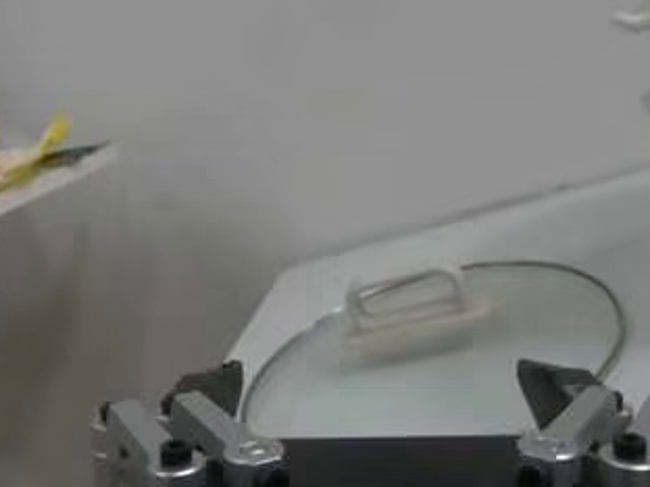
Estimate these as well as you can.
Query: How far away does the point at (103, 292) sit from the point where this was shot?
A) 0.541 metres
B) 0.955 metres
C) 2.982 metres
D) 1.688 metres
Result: B
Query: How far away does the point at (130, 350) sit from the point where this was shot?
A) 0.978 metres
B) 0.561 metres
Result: A
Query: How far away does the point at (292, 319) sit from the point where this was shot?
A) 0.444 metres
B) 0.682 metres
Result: B
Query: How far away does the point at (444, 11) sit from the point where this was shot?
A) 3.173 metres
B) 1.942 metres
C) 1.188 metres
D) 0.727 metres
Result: D
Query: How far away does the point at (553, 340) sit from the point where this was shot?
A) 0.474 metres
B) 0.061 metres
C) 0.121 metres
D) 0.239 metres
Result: A
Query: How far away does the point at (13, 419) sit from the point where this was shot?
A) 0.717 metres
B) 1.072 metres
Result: B
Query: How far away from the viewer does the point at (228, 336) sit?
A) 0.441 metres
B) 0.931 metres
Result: B
